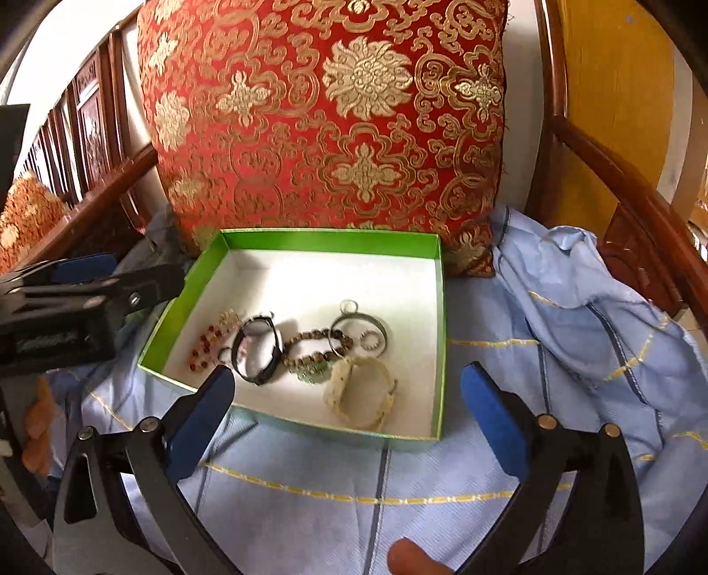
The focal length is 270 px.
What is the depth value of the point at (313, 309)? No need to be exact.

320 millimeters.

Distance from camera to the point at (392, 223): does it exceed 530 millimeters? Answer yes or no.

No.

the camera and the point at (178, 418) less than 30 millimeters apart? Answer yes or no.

No.

